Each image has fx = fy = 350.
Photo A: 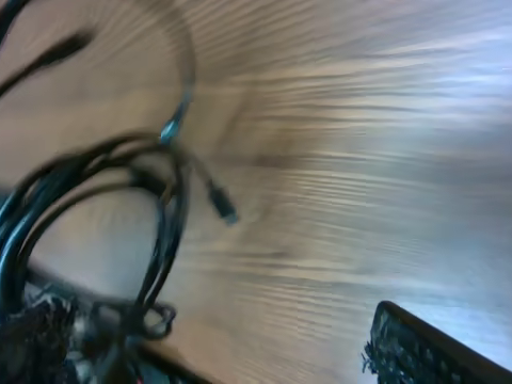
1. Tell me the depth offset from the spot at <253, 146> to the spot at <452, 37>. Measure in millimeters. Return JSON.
{"estimate_mm": -103}
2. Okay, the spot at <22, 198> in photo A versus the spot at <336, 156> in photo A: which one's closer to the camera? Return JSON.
{"estimate": "spot at <22, 198> in photo A"}
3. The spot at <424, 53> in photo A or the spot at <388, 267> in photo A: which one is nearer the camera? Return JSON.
{"estimate": "spot at <424, 53> in photo A"}
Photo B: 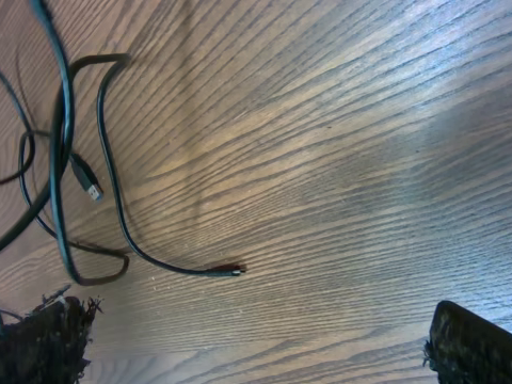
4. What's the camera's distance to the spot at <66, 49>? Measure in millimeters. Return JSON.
{"estimate_mm": 301}
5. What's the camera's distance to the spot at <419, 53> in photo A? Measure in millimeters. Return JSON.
{"estimate_mm": 229}
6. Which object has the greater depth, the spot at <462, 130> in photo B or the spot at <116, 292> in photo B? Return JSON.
{"estimate": "spot at <116, 292> in photo B"}
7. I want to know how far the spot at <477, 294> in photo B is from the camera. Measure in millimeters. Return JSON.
{"estimate_mm": 185}
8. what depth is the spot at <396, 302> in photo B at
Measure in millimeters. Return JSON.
{"estimate_mm": 210}
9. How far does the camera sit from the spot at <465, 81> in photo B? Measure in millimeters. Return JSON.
{"estimate_mm": 161}
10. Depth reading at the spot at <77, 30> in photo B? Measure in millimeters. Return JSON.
{"estimate_mm": 287}
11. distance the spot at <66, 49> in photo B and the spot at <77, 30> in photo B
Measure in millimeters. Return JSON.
{"estimate_mm": 24}
